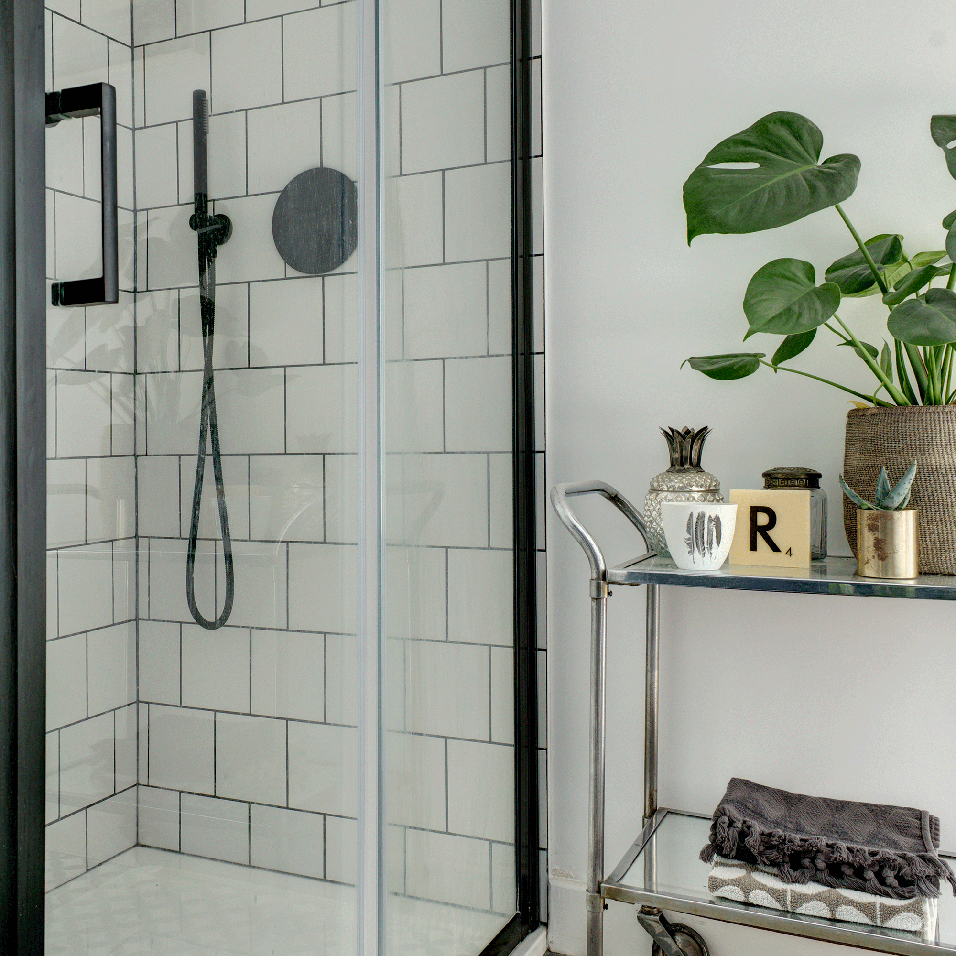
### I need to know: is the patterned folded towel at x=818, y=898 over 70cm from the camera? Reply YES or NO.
YES

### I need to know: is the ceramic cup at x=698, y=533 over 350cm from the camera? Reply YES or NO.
NO

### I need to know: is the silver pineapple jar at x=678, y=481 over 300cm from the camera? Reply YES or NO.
NO

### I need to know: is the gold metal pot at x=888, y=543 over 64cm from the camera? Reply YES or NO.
YES

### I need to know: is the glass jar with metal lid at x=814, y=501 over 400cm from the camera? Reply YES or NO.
NO

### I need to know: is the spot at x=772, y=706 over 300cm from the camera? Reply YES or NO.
NO

